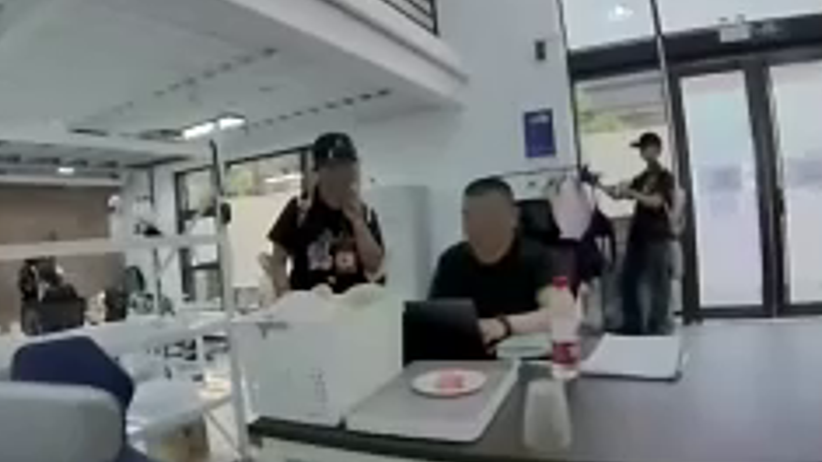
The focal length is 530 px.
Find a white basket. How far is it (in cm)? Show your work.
Pixel: (313, 372)
Opposite edges: (314, 318), (337, 421)
Apparent size = sqrt((337 - 314)^2 + (421 - 318)^2) = 106 px
Actual size ≈ 20.2 cm
Distance from the camera = focal length * actual size / apparent size = 530 * 20.2 / 106 = 101.0 cm
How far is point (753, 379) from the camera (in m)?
0.924
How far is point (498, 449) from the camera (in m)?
0.813
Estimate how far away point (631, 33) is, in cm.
457.5
